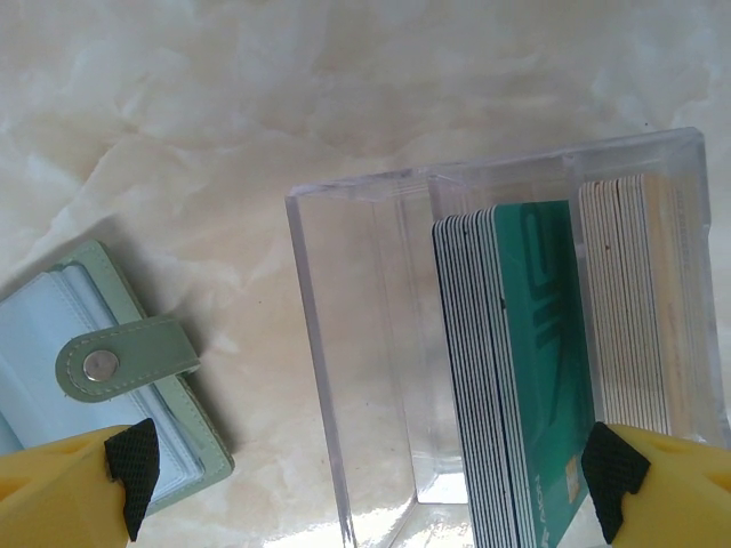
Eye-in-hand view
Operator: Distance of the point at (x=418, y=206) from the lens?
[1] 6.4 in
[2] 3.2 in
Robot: 1
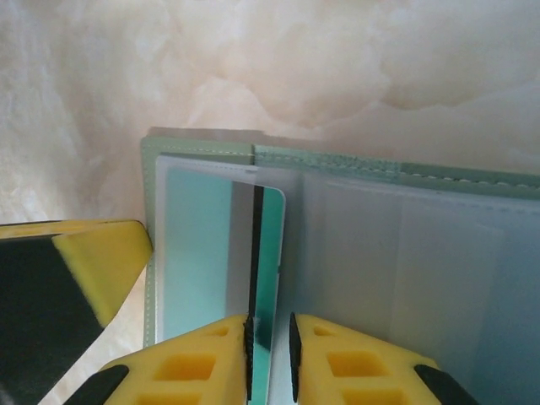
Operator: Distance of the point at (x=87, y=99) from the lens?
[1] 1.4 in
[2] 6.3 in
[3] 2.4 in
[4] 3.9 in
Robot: 2
